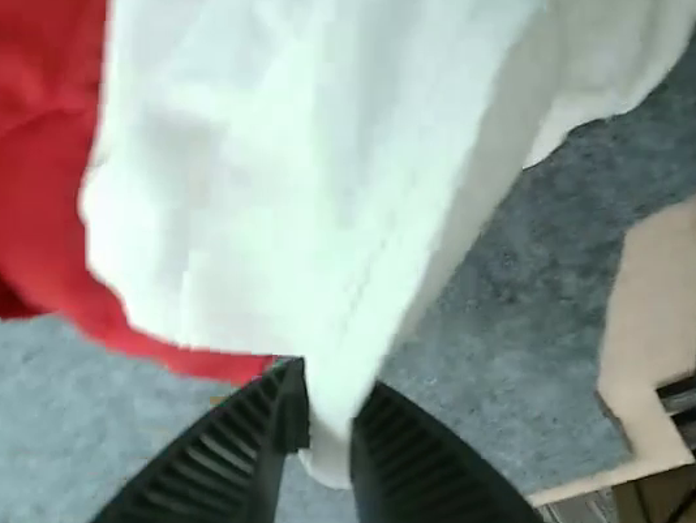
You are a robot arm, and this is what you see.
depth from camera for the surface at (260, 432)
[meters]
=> About 0.104 m.
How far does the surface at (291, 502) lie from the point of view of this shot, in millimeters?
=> About 277 mm.
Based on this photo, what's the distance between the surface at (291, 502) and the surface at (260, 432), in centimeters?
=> About 19.2 cm.
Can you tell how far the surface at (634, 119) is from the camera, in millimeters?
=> About 182 mm.
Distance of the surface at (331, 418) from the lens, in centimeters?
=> About 11.9 cm.
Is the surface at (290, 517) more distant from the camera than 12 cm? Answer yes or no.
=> Yes.
